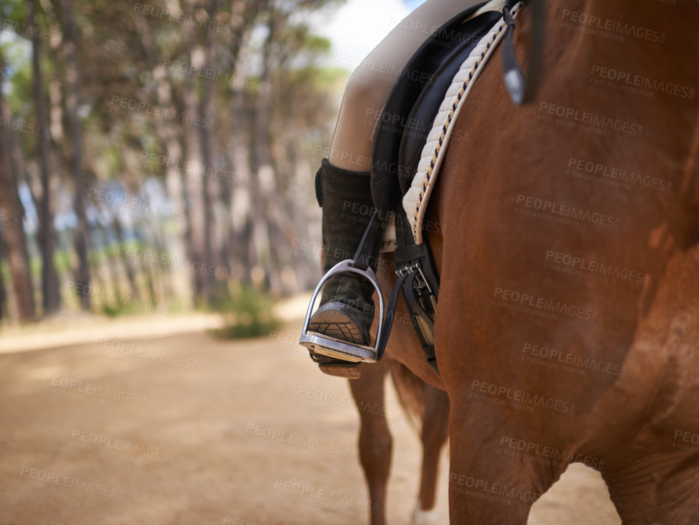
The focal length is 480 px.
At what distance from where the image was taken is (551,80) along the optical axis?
1259 millimetres

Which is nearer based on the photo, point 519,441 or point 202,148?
point 519,441

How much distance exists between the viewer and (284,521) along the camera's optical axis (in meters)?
3.72

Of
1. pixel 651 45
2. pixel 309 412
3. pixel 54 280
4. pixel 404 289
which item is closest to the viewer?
pixel 651 45

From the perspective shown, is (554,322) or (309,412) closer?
(554,322)

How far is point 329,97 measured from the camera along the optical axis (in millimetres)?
28268

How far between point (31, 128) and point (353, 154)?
22.1 metres

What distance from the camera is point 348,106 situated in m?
2.05

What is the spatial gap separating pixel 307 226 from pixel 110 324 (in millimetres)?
19266

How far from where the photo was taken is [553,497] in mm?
3907

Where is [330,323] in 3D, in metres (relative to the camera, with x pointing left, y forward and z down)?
(0.08, 1.95, 0.25)

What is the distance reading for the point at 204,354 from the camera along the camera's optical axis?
9.90 meters

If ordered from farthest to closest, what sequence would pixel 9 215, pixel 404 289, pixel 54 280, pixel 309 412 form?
pixel 54 280
pixel 9 215
pixel 309 412
pixel 404 289

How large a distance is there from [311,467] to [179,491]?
1.28 m

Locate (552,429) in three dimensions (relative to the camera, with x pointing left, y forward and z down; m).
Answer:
(-0.52, 1.22, 0.43)

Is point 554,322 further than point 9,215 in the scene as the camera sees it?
No

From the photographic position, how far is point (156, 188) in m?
31.9

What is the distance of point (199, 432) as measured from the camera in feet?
18.6

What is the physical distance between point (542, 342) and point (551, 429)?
0.23 meters

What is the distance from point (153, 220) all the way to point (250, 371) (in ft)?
89.8

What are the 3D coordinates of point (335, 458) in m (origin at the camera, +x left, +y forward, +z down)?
(0.15, 5.06, 2.08)

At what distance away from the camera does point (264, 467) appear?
4787 millimetres

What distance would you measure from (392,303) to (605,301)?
32.1 inches
